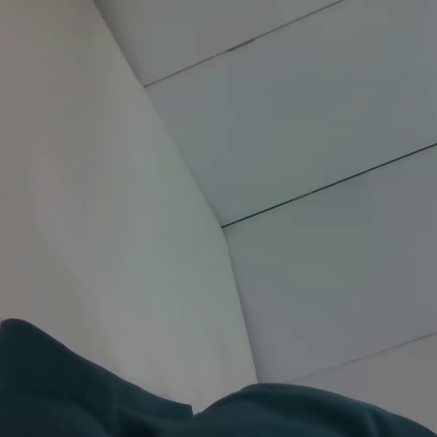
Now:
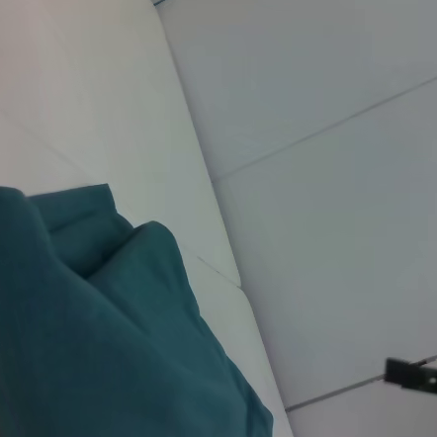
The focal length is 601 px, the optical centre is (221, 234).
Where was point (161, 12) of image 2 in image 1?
[227, 234]
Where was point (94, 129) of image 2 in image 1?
[175, 337]
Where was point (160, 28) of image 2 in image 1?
[225, 247]
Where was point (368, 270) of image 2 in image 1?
out of view
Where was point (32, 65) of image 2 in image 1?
[136, 281]
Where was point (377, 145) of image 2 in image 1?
[425, 376]
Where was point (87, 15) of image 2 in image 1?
[175, 238]
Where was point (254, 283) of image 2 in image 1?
out of view
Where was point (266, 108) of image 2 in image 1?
[317, 328]
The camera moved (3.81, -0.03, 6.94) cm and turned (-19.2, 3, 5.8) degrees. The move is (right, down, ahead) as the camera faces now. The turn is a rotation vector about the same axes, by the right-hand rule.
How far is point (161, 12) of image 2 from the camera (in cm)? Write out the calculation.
Same point in image 1: (227, 234)
Lens distortion: small
Without the rotation = (227, 234) rotated by (19.2, -3, -5.8) degrees = (184, 26)
Shift in x = 184 - 161 = 23 px
Pixels from centre = 184 - 221 = -37 px
Depth = (focal length * move right - pixels from centre * move ahead) / shift = (601 * 3.81 - (-37) * 6.94) / 23 = (2289.81 - (-256.78)) / 23 = 2546.59 / 23 = 110.7 cm
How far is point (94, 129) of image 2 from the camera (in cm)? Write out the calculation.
Same point in image 1: (175, 337)
Lens distortion: small
Without the rotation = (175, 337) rotated by (19.2, -3, -5.8) degrees = (143, 140)
Shift in x = 143 - 94 = 49 px
Pixels from centre = 143 - 221 = -78 px
Depth = (focal length * move right - pixels from centre * move ahead) / shift = (601 * 3.81 - (-78) * 6.94) / 49 = (2289.81 - (-541.32)) / 49 = 2831.13 / 49 = 57.8 cm
